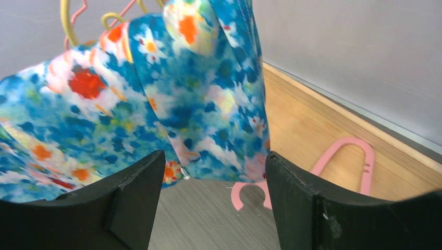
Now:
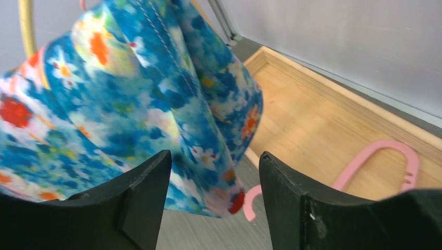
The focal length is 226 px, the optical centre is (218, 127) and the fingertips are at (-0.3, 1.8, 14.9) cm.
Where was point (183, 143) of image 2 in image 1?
[236, 116]
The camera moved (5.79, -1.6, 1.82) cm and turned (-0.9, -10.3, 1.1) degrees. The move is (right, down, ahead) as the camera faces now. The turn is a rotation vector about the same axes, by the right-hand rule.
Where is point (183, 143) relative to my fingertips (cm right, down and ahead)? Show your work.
Same point in image 1: (236, 116)
Lens distortion: small
Without the rotation = (236, 116) rotated by (0.9, 10.3, -1.1) degrees = (278, 111)
Disparity in x = 278 − 183 = 95 px
Pixels from centre = 278 − 218 = 60 px
Depth = (focal length × move right − pixels from centre × move ahead) / disparity = (226 × 5.79 − 60 × 1.82) / 95 = (1308.54 − 109.2) / 95 = 1199.34 / 95 = 12.6 cm
Right of the camera = (x − centre x) × depth / focal length = (183 − 218) × 12.6 / 226 = -2.0 cm
Down from the camera = (y − centre y) × depth / focal length = (143 − 127) × 12.6 / 226 = 0.9 cm
Offset = (right, down, depth) − fingertips = (-2.0, 0.9, 12.6) − (-0.3, 1.8, 14.9) = (-1.7, -0.9, -2.3) cm
Is that point where the fingertips would close? no
